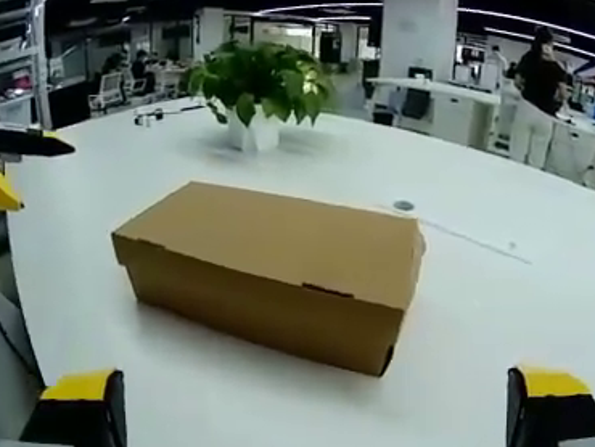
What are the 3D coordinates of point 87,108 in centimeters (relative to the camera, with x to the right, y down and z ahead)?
(-183.7, -99.6, 242.4)

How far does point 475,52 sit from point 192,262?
6641mm

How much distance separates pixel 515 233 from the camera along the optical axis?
506 mm

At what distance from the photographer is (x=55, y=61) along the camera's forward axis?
4639 millimetres

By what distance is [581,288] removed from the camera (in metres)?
0.366

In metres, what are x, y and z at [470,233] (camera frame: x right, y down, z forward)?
(0.283, 0.017, 0.505)

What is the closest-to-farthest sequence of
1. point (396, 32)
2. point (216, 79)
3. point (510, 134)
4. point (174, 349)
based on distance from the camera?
point (174, 349) → point (216, 79) → point (510, 134) → point (396, 32)

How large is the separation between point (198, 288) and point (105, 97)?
560.6 centimetres

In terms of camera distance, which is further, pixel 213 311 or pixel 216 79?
pixel 216 79

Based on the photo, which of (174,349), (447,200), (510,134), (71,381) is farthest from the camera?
(510,134)

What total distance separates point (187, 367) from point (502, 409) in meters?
0.298

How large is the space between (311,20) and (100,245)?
6477mm

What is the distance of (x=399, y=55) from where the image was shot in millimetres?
5034

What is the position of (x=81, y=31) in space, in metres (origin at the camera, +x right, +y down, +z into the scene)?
(-4.197, -3.662, 4.742)

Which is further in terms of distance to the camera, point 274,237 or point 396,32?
point 396,32

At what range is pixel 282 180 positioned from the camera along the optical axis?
2.264 ft

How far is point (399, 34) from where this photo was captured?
4.895 metres

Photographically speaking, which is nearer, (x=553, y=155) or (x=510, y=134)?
(x=553, y=155)

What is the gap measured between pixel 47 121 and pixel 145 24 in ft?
17.385

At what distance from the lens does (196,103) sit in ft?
5.251

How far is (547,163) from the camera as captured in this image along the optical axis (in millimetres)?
2234

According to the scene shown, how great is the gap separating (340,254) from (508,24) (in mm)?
6921

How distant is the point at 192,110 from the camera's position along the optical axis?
1.442 meters
